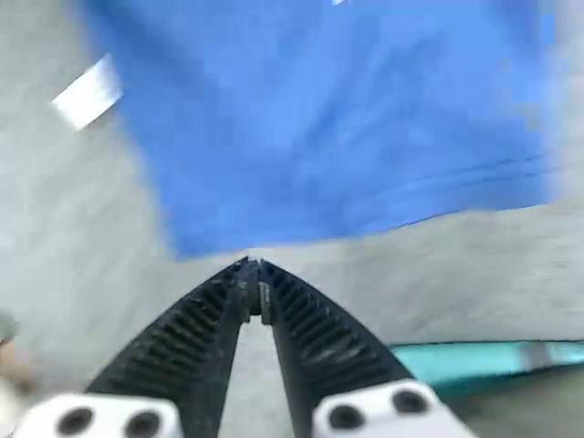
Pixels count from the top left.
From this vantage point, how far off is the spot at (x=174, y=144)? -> The camera is 17.9 cm from the spot at (x=174, y=144).
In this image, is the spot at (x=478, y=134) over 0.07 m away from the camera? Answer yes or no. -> yes
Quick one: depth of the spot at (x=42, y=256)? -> Close to 20.9 cm.
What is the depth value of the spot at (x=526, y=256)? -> Depth: 20.0 cm.
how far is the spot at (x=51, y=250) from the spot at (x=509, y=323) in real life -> 23.9 cm or so.
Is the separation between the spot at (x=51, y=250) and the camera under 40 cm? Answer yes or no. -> yes
